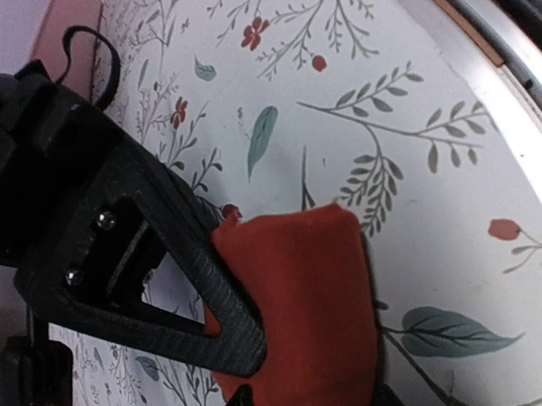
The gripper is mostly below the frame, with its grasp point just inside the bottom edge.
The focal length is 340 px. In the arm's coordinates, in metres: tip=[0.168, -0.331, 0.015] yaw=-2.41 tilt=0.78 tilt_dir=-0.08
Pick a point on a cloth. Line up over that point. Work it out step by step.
Cloth: at (300, 263)
Going straight down, the gripper lands at: (315, 399)
Gap right in the picture ≈ 0.005 m (measured parallel to the ground, though from here the point appears left of the landing spot)
Gap up in the picture ≈ 0.041 m
Picture right, in the arm's axes = (cos(yaw), sin(yaw)) = (cos(-2.41), sin(-2.41)) = (-0.744, -0.668)
Picture up, in the arm's axes = (-sin(yaw), cos(yaw)) = (0.668, -0.744)
Move = gap right * picture right + gap up * picture up = 0.005 * (-0.744, -0.668) + 0.041 * (0.668, -0.744) = (0.024, -0.034) m
Goal = tip + move = (0.168, -0.331) + (0.024, -0.034) = (0.192, -0.365) m
Distance to move = sqrt(0.024^2 + (-0.034)^2) = 0.042 m
Lined up to begin with (within 0.02 m)? 0.042 >= 0.02, so no
